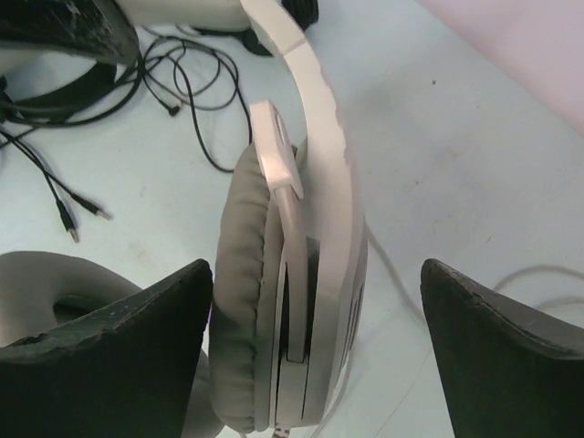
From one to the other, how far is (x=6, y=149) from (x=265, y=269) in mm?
436

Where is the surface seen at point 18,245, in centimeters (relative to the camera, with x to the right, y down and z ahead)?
(-26.1, 2.5, 38.9)

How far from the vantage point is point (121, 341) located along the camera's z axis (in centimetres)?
8.4

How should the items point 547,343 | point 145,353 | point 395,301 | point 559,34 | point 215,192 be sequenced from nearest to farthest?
1. point 547,343
2. point 145,353
3. point 395,301
4. point 215,192
5. point 559,34

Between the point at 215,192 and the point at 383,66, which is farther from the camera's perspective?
the point at 383,66

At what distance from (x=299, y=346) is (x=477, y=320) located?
5.3cm

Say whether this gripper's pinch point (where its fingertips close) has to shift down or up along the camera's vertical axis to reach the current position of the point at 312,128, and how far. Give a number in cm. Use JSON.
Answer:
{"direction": "up", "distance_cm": 4.8}

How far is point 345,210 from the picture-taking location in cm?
12.7

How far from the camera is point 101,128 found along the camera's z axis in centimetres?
45.0

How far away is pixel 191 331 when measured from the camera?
0.126 m

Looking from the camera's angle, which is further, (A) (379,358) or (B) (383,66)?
(B) (383,66)

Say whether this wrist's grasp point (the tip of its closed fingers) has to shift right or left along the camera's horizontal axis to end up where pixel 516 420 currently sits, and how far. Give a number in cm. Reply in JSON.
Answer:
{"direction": "right", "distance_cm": 3.6}

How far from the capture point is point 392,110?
0.499 metres

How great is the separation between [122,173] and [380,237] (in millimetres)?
286

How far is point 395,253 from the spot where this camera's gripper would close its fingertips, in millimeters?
291

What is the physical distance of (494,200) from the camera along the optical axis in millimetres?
458

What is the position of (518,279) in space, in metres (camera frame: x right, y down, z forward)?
(0.253, 0.068, 0.420)

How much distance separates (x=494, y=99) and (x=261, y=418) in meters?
0.545

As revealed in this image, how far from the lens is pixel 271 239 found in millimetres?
119

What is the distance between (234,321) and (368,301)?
0.300 meters

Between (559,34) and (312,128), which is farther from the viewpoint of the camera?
(559,34)

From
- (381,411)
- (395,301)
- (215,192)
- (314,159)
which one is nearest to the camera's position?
(314,159)

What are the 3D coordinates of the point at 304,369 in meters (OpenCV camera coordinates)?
(0.004, 0.047, 0.123)

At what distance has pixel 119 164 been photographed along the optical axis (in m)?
0.434

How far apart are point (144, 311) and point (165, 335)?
1.3 cm

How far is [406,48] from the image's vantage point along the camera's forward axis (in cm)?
54.7

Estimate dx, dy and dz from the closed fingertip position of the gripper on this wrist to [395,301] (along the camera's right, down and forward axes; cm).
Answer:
(9.8, 6.7, 24.9)
